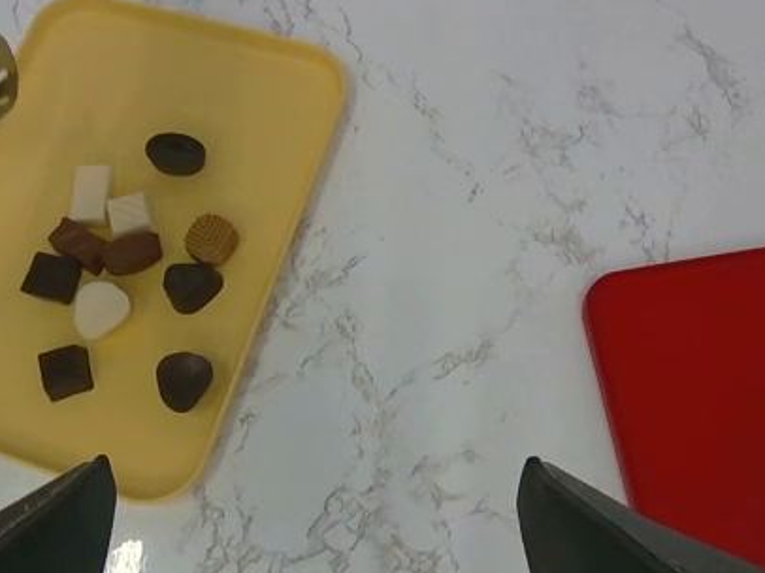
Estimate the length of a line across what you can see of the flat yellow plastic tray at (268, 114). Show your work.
Physical size ≈ 31.0 cm
Edge pixels: (15, 459), (191, 15)
Size in pixels = √((191 − 15)² + (459 − 15)²) = 478 px
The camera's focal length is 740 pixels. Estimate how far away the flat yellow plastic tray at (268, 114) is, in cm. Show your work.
Depth = focal length × physical size / size in pixels = 740 × 31.0 / 478 = 48.0 cm
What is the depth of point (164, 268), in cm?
44.5
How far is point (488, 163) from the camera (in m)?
0.45
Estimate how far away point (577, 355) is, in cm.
41.7
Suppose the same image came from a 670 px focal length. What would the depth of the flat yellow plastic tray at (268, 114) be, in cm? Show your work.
Depth = focal length × physical size / size in pixels = 670 × 31.0 / 478 = 43.5 cm
